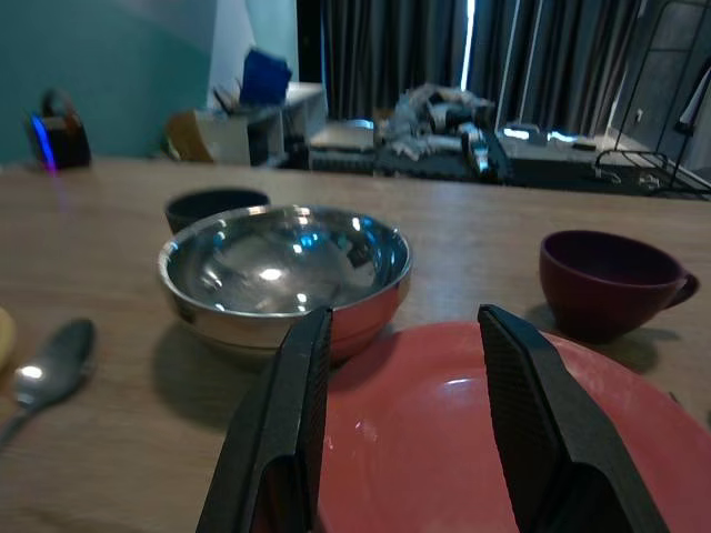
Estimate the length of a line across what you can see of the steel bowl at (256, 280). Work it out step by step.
Physical size ≈ 14.7 cm
Edges: (160, 276), (408, 287)
Size in pixels = √((408 − 160)² + (287 − 276)²) = 248 px
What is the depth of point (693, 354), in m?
0.313
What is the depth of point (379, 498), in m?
0.201
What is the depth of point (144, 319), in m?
0.341
